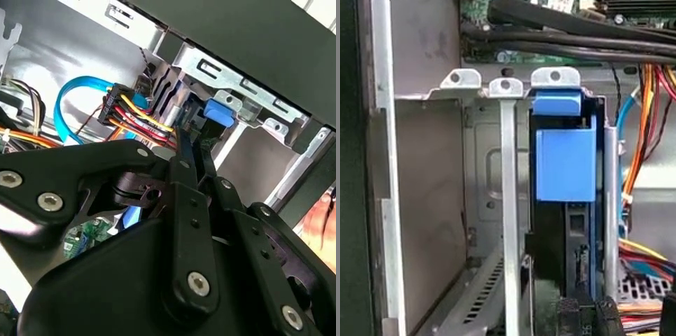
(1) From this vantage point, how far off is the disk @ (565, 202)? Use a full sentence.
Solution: The distance between the lens and the disk @ (565, 202) is 16.4 centimetres.
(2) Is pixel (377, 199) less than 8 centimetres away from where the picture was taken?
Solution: no
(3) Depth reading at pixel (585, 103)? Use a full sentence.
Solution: In this image, the depth of pixel (585, 103) is roughly 16.1 centimetres.
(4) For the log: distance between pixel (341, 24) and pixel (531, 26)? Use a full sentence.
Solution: Pixel (341, 24) and pixel (531, 26) are 10.7 centimetres apart.
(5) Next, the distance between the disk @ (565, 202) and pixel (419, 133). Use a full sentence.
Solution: Going straight from the disk @ (565, 202) to pixel (419, 133) covers 11.1 centimetres.
